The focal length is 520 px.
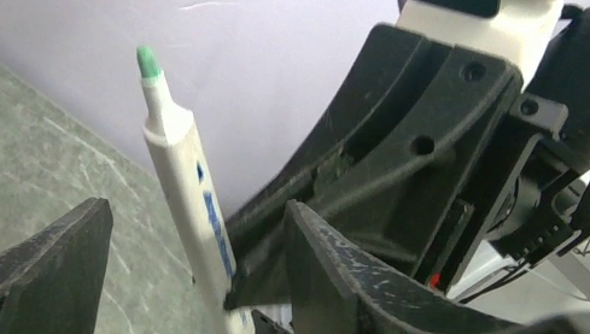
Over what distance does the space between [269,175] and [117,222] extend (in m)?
0.26

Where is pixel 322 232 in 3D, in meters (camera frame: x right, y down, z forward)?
(0.006, 0.014, 0.114)

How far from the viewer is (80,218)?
114 millimetres

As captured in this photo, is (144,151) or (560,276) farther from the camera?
(560,276)

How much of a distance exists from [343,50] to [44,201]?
406mm

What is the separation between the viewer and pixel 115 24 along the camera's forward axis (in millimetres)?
645

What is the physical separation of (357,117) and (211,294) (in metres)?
0.08

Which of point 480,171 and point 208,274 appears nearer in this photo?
point 208,274

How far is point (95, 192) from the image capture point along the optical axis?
562 millimetres

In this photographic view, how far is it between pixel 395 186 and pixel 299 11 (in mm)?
502

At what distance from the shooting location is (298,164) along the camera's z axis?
0.18 meters

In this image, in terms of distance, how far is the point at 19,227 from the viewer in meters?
0.44

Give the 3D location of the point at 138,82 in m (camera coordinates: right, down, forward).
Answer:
(-0.212, -0.114, 0.681)

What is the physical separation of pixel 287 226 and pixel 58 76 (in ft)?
2.10

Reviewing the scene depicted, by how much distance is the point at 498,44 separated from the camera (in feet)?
0.68

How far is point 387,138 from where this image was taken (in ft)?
0.60

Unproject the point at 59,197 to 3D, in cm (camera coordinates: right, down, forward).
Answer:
(-24.3, 3.2, 51.2)

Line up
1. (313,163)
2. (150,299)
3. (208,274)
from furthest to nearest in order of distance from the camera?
(150,299)
(313,163)
(208,274)

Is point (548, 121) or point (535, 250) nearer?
point (548, 121)

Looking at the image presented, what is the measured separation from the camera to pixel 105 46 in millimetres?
656

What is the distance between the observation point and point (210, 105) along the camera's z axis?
2.296 ft

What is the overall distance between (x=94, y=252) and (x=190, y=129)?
4.0 centimetres

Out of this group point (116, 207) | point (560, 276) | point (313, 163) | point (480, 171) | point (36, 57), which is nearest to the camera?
point (313, 163)
